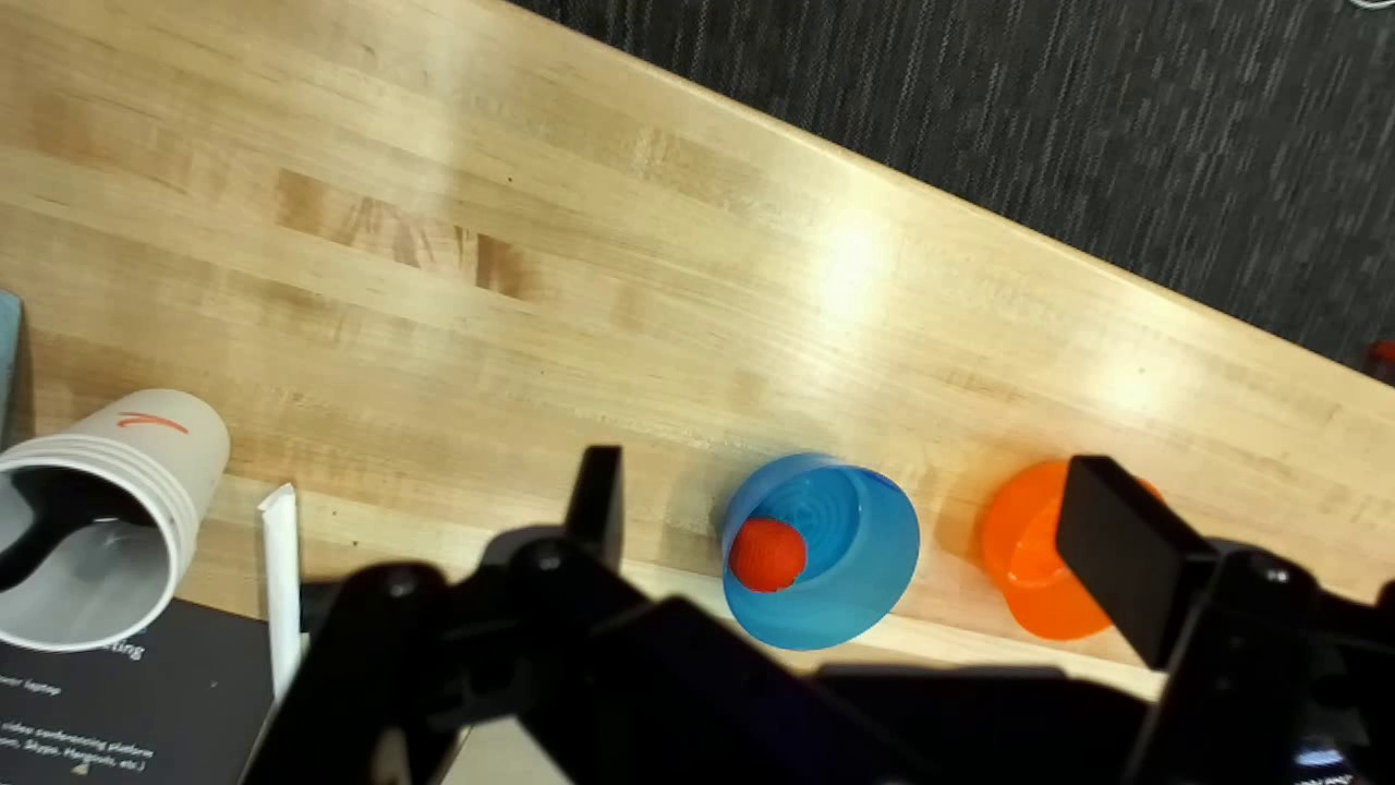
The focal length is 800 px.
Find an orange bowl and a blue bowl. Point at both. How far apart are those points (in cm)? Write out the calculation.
Orange bowl: pixel (1053, 611), depth ≈ 53.8 cm
Blue bowl: pixel (866, 583), depth ≈ 49.4 cm
Gap across the image ≈ 13.7 cm
Depth gap = 53.8 - 49.4 = 4.4 cm
Distance = √(gap across the image² + depth gap²) = √(13.7² + 4.4²) = 14.4 cm
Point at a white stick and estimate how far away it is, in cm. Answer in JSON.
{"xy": [281, 577], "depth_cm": 41.9}
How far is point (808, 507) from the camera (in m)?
0.492
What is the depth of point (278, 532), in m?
0.409
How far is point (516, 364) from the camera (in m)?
0.421
